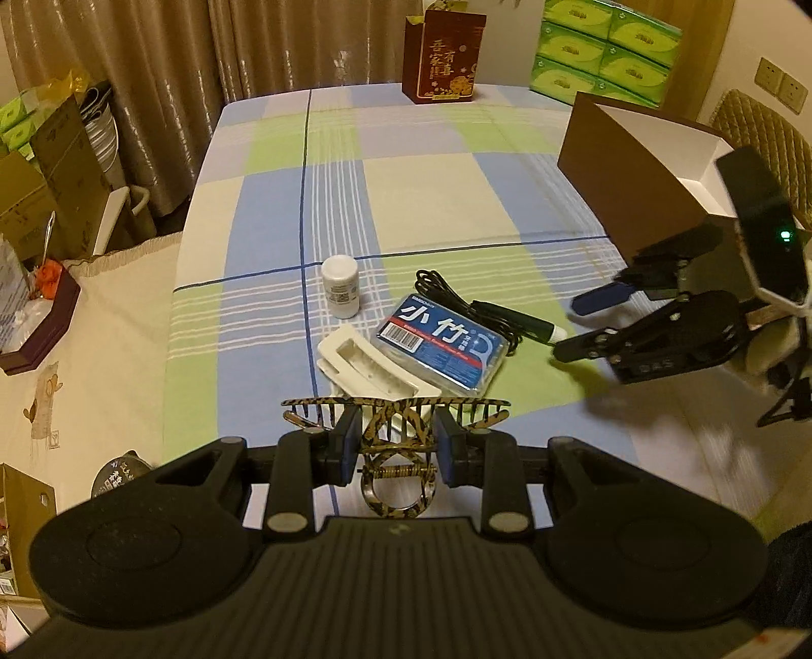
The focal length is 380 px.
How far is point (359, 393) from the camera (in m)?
0.229
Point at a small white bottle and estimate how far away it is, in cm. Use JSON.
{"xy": [340, 286], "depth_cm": 26.6}
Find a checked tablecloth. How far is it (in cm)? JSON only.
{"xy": [416, 187], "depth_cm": 40.2}
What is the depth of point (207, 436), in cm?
23.2
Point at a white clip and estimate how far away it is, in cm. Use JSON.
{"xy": [373, 372], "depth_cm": 24.6}
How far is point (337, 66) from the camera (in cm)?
122.6
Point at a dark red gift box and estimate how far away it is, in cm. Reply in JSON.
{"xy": [441, 61], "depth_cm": 47.9}
